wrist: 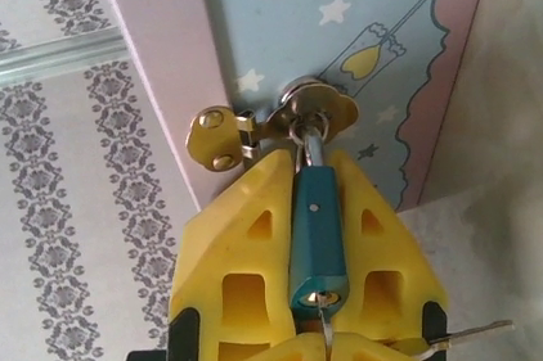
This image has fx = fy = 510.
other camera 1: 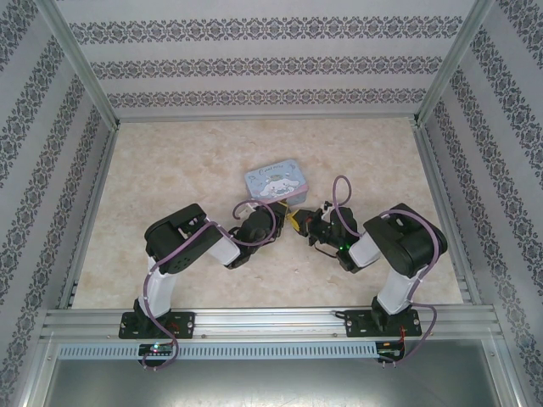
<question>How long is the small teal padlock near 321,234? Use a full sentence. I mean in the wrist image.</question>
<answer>The physical length of the small teal padlock near 321,234 comes to roughly 0.039 metres.</answer>
